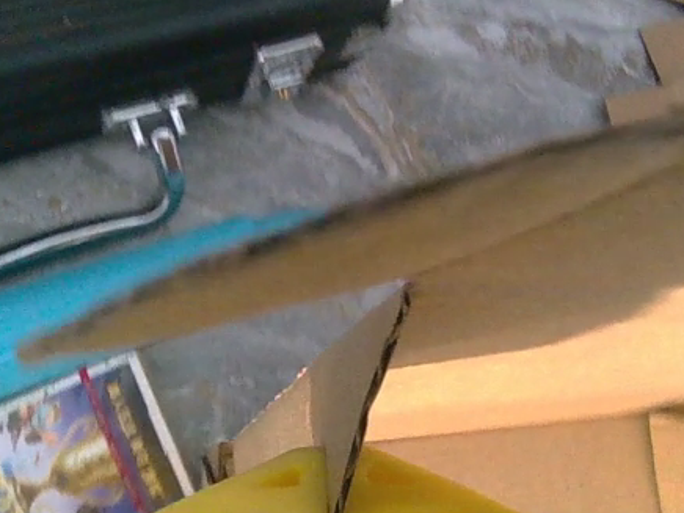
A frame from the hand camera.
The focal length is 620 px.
From where this photo was taken, how far away is point <174, 10>? Give it in mm. Digits only.

191

What is the depth value of point <126, 447>? Give it in mm. Digits only.

204

Which is farther from the spot the photo was taken from, point <206, 8> or point <176, 375>?

point <176, 375>

Which is farther from the spot the photo was taken from, point <217, 195> or point <148, 135>?

point <217, 195>

How far are point <126, 447> and point <174, 10> from each other? Give it in mm. Digits only.

144

What's the distance from my viewpoint to point <272, 363>? Give it in mm. Digits only.

244

